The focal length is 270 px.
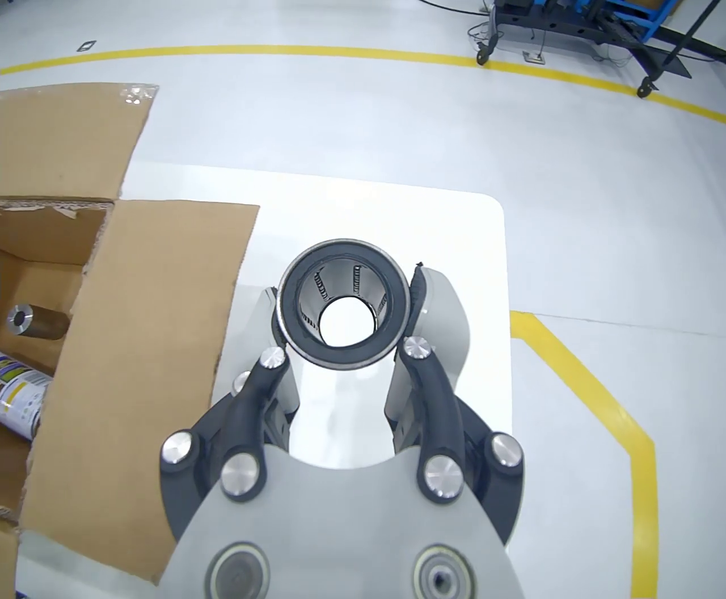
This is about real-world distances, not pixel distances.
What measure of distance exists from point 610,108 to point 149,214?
6.962 ft

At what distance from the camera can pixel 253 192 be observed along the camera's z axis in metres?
0.40

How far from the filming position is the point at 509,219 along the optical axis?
1074 mm

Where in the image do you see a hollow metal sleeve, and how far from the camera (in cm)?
(343, 308), 34.0 cm

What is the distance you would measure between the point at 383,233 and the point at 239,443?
13.16 inches

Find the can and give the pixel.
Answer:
(20, 393)

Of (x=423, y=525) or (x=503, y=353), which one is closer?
(x=423, y=525)

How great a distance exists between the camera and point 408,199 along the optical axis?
38.6 cm

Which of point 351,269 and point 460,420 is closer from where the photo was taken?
point 460,420

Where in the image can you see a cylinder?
(36, 320)

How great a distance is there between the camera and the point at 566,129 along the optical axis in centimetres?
124.0

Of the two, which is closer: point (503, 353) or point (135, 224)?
point (135, 224)

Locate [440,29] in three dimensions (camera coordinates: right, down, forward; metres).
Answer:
(0.551, -1.607, 1.532)

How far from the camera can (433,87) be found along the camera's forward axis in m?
1.35

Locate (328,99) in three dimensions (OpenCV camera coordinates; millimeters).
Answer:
(-114, -980, 1340)

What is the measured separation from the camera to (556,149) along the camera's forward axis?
1.20 meters

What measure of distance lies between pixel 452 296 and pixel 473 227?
31.9 cm

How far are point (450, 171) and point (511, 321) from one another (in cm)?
69.1

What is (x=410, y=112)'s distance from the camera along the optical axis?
1296 mm

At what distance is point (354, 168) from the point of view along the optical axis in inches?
46.59
